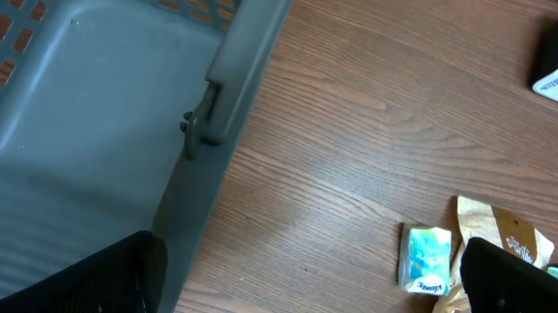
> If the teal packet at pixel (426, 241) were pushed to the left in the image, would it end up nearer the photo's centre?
yes
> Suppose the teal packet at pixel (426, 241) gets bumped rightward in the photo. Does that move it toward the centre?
no
